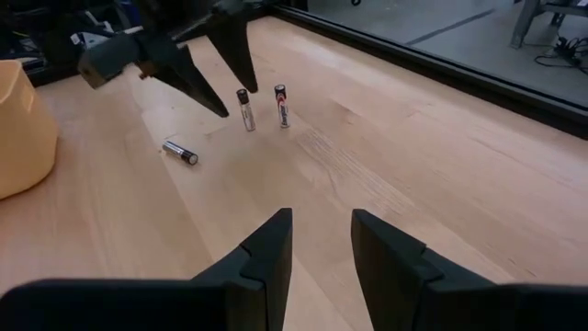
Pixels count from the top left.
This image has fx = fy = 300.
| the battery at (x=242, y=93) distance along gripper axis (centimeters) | 18.8 |
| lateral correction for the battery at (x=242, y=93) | left |
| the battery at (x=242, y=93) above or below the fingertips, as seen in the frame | above |
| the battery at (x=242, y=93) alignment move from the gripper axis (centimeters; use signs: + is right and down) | [-6.1, -2.1] |
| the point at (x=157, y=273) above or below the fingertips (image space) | below |
